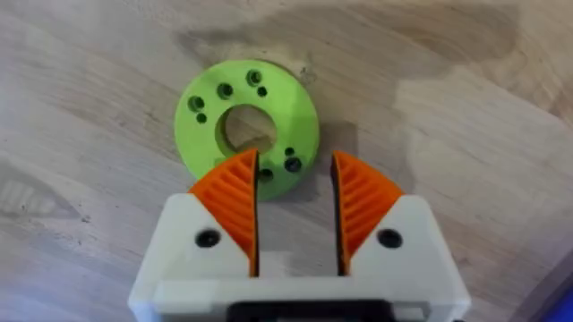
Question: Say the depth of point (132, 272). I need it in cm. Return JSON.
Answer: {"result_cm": 25.5}

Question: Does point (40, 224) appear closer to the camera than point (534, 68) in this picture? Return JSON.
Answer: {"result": false}

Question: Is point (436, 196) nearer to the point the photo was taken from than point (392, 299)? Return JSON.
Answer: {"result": false}

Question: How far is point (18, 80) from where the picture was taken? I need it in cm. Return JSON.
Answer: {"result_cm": 21.4}

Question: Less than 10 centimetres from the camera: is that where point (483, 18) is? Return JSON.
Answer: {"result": false}

